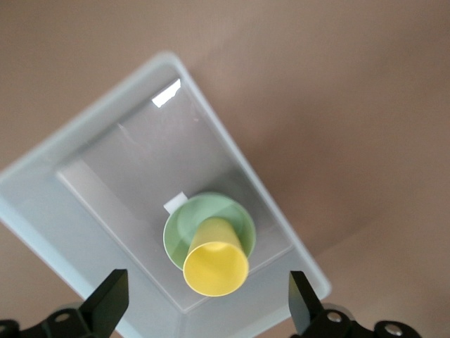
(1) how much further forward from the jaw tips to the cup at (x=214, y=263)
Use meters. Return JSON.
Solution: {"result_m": 0.177}
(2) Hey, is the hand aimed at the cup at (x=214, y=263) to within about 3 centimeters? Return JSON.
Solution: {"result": false}
